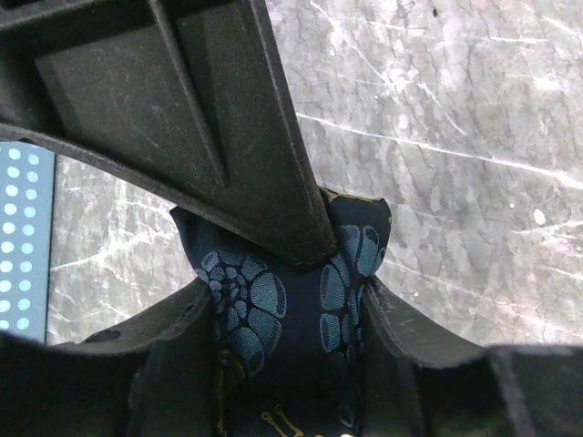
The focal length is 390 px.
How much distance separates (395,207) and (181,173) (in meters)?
0.169

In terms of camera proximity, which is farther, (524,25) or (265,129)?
(524,25)

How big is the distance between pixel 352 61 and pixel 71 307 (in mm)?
296

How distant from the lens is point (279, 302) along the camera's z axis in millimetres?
112

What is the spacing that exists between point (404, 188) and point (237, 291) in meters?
0.166

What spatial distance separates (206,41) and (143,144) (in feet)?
0.099

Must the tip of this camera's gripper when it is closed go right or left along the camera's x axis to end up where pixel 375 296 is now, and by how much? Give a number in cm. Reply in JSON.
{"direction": "right", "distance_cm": 2.0}

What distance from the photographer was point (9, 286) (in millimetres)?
313

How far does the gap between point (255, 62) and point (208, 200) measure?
0.038 m

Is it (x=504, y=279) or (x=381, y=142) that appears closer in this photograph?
(x=504, y=279)

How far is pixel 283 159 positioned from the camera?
0.353 feet

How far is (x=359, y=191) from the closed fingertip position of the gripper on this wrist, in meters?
0.120

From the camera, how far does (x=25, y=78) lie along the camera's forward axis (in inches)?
3.72

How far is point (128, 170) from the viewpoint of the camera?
4.03 inches

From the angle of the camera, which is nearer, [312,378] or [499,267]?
[312,378]

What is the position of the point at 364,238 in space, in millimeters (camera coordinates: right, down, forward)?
(22, 6, 118)

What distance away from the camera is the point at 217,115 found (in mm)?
103

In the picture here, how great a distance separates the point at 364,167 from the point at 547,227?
0.367 ft

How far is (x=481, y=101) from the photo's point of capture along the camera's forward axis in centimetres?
23.4

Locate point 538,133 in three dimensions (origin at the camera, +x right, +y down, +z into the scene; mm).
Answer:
(144, -50, 220)

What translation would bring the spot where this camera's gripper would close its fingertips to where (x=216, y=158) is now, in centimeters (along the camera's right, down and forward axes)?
(-2.2, -3.4, -4.5)

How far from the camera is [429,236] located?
235 mm

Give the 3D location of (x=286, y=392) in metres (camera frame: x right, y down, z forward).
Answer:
(-0.001, 0.048, 0.108)

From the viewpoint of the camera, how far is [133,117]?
10.1 centimetres

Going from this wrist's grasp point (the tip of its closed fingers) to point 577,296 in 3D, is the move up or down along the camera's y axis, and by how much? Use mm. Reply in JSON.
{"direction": "down", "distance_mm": 24}
